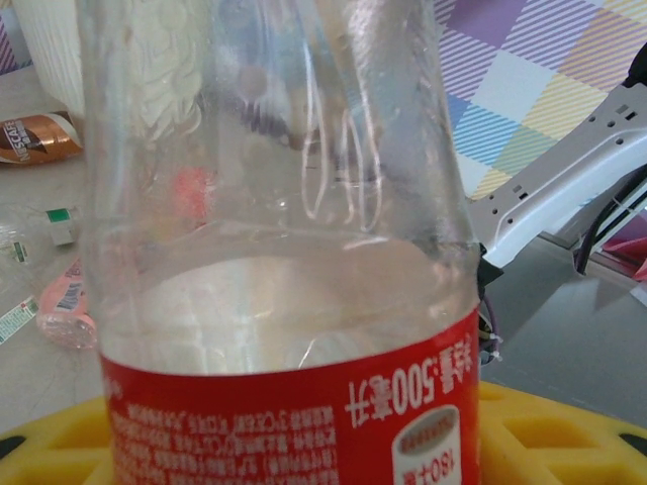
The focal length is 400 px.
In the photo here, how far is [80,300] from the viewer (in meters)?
0.36

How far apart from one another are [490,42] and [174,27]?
635 millimetres

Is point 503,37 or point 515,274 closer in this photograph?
point 503,37

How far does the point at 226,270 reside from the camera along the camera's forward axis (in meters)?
0.04

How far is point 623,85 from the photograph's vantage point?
13.54 inches

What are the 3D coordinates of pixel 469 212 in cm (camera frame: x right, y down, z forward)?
(16.2, -3.3, 42.2)

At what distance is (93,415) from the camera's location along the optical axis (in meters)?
0.07

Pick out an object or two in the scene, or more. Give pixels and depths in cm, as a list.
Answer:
- pink bottle [66, 308]: 35.1 cm
- red-labelled bottle [283, 303]: 4.2 cm
- brown bottle [30, 138]: 49.8 cm

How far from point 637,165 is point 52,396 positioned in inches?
22.10

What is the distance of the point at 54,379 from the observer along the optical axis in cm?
36.4

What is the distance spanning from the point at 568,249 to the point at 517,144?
21.4cm

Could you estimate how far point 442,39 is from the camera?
0.60m

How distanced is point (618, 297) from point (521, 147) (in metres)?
0.30

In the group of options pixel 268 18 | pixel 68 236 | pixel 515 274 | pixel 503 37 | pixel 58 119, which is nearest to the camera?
pixel 268 18

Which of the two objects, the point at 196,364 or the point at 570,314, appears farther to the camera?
the point at 570,314

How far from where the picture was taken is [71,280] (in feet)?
1.22

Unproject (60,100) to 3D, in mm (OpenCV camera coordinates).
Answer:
(-353, -196, 538)

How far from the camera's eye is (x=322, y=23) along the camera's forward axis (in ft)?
0.25
